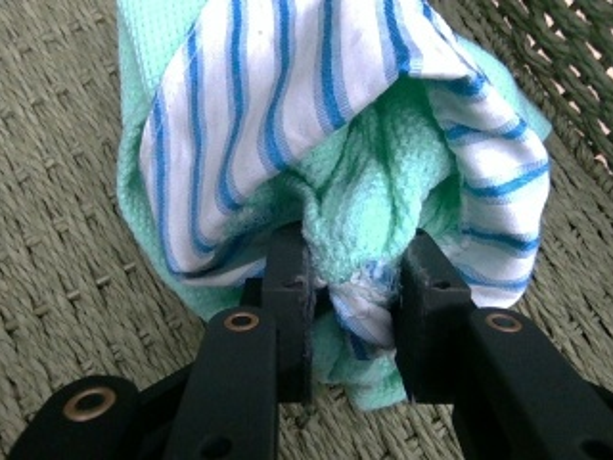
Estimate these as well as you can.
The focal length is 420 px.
How far is the point at (269,215) from where the picture was taken (millimetres)? Number only. 103
I'm checking: the point at (364,209) further than 200 mm from the camera? no
Depth reading at the point at (424,434) (millimetres)? Number only. 147
What is the direct line distance between the point at (382,131) and the point at (271,336) (millimetres)? Number only. 52
Depth to the point at (171,171), please. In millimetres, please. Number only. 96
How far away from the viewer does the point at (382,131) sit (millimetres)? Number only. 92
